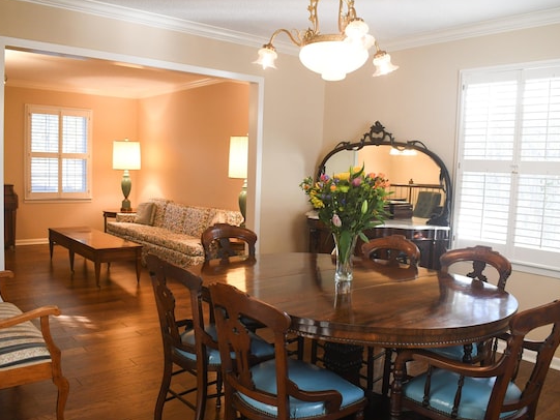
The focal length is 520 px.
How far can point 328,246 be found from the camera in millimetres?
4890

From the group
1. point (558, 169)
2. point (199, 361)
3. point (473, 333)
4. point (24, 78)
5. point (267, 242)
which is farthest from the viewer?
point (24, 78)

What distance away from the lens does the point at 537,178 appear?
12.7ft

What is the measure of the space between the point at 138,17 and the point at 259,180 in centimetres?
179

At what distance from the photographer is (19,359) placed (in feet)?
8.09

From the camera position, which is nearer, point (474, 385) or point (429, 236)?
point (474, 385)

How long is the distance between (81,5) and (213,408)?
3005 mm

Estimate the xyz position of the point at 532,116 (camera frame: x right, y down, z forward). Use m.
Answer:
(1.89, -0.70, 3.86)

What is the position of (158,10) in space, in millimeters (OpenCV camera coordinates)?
(-954, -1570, 4072)

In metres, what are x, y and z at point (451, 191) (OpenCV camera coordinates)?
(1.46, -0.15, 4.38)

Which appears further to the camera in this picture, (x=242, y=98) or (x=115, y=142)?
(x=115, y=142)

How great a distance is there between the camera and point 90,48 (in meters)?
3.95

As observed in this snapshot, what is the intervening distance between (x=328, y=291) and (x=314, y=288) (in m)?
0.09

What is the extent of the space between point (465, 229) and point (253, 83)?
7.70ft

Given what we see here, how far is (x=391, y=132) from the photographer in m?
4.82

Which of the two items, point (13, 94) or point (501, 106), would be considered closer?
point (501, 106)

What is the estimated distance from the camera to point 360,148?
5019 mm

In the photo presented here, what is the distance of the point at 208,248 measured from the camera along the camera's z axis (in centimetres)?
334

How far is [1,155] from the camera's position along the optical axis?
3.63 m

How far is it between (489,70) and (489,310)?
2.51m

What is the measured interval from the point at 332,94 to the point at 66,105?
5358mm

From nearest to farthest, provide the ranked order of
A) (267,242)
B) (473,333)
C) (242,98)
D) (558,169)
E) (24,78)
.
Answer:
(473,333) → (558,169) → (267,242) → (242,98) → (24,78)

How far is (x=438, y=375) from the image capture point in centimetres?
230
